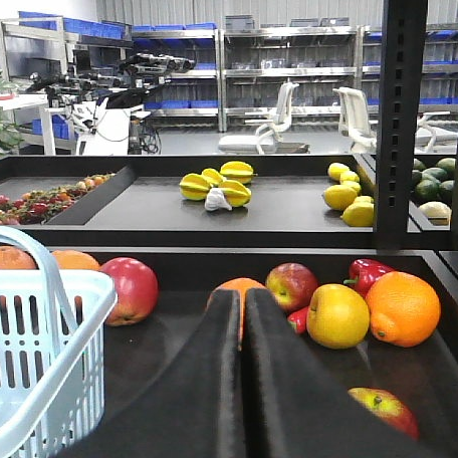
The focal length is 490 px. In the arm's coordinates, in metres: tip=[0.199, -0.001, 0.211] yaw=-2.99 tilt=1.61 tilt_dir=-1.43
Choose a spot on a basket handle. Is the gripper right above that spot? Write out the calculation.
Basket handle: pixel (3, 234)
Where the gripper would land: below the image
Error right in the image ~ -0.185 m
Error up in the image ~ 0.247 m
Image right, in the arm's axes = (cos(yaw), sin(yaw)) = (cos(-2.99), sin(-2.99)) = (-0.989, -0.151)
Image up, in the arm's axes = (-sin(yaw), cos(yaw)) = (0.151, -0.989)
Move = error right * image right + error up * image up = -0.185 * (-0.989, -0.151) + 0.247 * (0.151, -0.989) = (0.220, -0.216) m
Goal = tip + move = (0.199, -0.001) + (0.220, -0.216) = (0.419, -0.217) m
Length of the move = sqrt(0.220**2 + (-0.216)**2) = 0.308 m
Lined up (within 0.02 m)? 0.308 >= 0.02, so no
